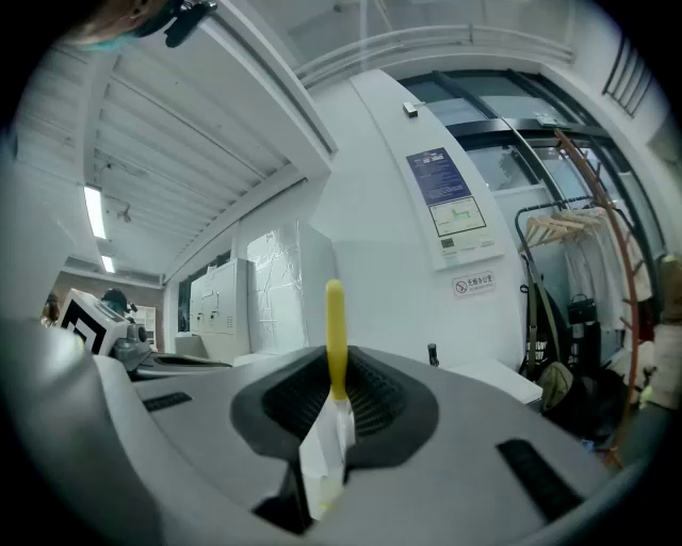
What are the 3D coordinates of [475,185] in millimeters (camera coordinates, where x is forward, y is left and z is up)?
(779, -850, 541)

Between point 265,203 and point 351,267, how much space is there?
1.288 meters

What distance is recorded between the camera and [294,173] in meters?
1.366

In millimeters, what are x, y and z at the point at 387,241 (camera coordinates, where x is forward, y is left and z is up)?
(994, -287, 181)

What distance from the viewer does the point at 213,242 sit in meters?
2.012

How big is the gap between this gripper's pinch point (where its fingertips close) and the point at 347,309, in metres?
0.916

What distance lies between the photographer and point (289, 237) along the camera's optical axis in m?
0.795

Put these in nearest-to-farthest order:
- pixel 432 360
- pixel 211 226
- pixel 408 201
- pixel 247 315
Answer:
1. pixel 432 360
2. pixel 247 315
3. pixel 408 201
4. pixel 211 226

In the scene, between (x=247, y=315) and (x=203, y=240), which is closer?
(x=247, y=315)

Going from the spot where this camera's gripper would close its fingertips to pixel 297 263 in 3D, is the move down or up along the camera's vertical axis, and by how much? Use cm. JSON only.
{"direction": "up", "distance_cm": 8.2}

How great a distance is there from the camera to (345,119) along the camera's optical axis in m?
1.416

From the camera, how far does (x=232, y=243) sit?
1.752 m

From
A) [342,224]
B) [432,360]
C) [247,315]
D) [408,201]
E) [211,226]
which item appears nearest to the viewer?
[432,360]

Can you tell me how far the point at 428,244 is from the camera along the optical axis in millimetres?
852

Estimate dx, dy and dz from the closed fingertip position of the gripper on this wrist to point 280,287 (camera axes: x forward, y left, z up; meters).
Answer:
(0.656, 0.296, -0.033)

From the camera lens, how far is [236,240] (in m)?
1.732

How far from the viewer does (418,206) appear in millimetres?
915

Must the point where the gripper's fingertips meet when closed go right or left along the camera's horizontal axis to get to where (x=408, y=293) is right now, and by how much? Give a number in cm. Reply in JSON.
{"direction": "right", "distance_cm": 39.0}

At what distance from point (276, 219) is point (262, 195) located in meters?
0.353

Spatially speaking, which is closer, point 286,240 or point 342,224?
point 286,240

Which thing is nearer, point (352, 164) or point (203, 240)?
point (352, 164)

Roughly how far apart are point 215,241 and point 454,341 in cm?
289.2

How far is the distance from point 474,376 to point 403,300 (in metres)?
0.546

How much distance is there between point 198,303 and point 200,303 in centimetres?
5.2

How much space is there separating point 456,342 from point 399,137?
60.81 inches

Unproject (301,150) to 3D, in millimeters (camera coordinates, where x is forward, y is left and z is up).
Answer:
(1083, 325, 941)

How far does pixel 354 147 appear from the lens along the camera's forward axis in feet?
4.161
